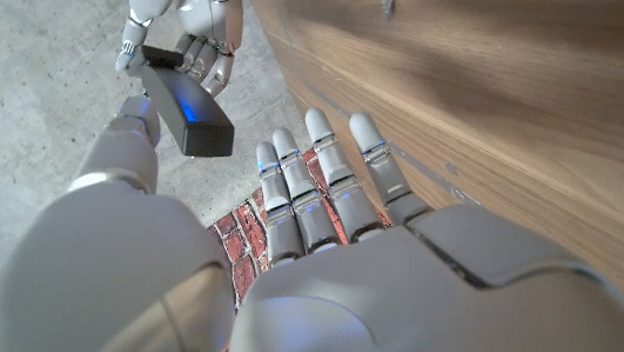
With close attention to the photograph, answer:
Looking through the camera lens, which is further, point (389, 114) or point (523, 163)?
point (389, 114)

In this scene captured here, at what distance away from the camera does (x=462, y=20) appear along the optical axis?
184 millimetres

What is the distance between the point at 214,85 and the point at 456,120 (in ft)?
0.97

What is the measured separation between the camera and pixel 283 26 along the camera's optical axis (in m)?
0.54

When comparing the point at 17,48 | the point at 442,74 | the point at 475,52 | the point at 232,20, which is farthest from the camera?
the point at 17,48

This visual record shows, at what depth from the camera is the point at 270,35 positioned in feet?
2.22

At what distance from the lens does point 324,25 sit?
372 millimetres

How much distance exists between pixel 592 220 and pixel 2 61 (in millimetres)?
962

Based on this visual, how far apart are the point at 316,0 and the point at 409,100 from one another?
7.22 inches

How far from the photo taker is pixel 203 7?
0.31 metres

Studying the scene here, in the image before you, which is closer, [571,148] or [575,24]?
[575,24]

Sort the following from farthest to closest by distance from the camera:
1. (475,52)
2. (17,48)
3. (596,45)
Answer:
(17,48) → (475,52) → (596,45)

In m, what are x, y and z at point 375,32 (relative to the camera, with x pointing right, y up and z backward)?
(0.063, 0.134, -0.276)

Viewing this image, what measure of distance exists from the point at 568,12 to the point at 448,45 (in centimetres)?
7.5

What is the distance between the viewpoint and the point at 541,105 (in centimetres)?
16.8

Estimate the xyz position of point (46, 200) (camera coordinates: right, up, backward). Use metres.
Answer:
(-0.762, -0.065, -0.686)

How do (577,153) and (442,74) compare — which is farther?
(442,74)

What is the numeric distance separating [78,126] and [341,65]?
27.57 inches

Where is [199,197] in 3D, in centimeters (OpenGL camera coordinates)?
(-39.4, -6.8, -87.5)

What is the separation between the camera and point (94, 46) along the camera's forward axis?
581 mm

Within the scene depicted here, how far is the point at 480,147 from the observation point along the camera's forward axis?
0.23m

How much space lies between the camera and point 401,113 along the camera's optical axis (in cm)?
31.4

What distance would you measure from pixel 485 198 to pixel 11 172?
1.02 m
